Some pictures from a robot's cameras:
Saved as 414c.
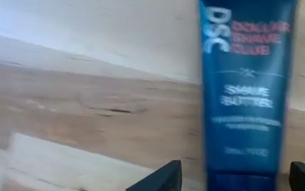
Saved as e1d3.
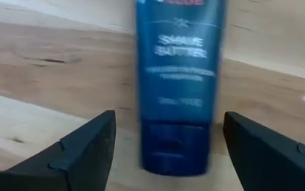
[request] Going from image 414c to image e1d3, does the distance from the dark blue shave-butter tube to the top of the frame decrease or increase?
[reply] decrease
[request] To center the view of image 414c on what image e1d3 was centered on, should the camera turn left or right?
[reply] right
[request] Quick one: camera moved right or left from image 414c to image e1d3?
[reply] right
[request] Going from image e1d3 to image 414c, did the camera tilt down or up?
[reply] up
